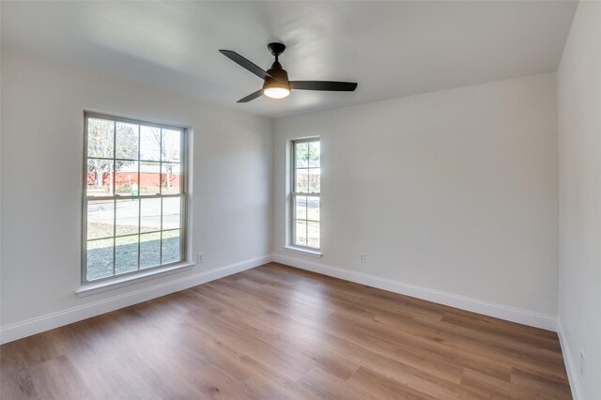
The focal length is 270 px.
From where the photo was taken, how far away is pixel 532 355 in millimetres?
2211

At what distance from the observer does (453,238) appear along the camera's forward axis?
3105mm

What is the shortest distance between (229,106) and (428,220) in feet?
10.3

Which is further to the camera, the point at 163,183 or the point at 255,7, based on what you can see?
the point at 163,183

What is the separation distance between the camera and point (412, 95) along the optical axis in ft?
10.9

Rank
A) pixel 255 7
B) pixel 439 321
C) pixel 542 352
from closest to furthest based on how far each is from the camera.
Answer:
1. pixel 255 7
2. pixel 542 352
3. pixel 439 321

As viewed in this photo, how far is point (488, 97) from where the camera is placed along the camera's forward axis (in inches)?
112

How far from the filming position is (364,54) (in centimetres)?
234

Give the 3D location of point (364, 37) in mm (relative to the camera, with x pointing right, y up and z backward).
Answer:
(491, 1244, -2061)

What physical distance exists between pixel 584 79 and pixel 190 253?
13.4 ft

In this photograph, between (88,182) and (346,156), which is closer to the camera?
(88,182)

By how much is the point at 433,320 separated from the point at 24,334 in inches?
152

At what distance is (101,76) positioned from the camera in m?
2.81

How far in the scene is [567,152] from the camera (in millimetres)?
2123

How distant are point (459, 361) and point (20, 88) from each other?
4.35 metres

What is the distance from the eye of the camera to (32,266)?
8.04ft

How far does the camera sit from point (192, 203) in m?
3.68

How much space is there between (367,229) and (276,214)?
174cm

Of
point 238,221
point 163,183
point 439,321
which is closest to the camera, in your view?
point 439,321

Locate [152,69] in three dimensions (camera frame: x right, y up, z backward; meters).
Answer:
(-1.47, 1.30, -2.67)

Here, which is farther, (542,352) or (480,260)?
(480,260)

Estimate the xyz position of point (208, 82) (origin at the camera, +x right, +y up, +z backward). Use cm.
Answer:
(-103, 131, -300)

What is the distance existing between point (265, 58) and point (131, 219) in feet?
7.84
